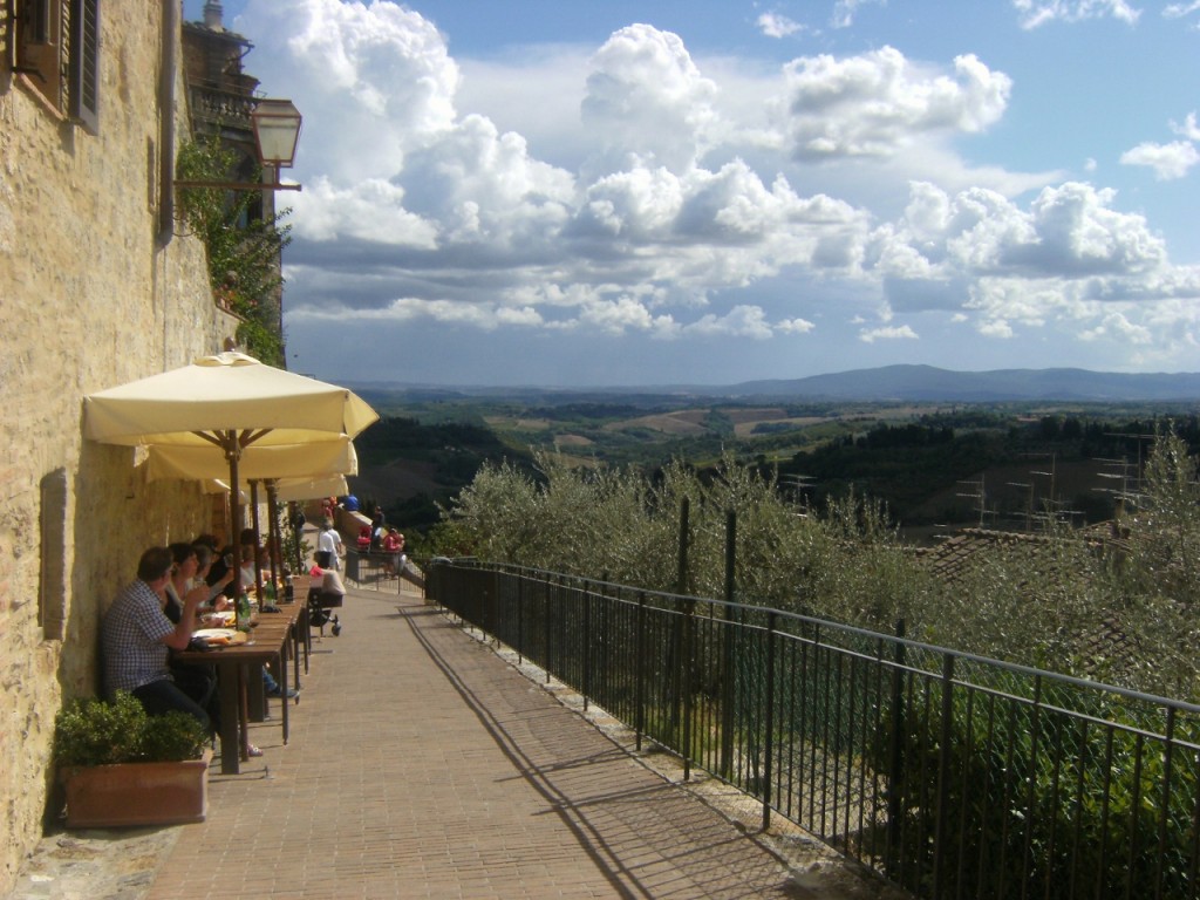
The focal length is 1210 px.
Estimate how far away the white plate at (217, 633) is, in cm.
789.1
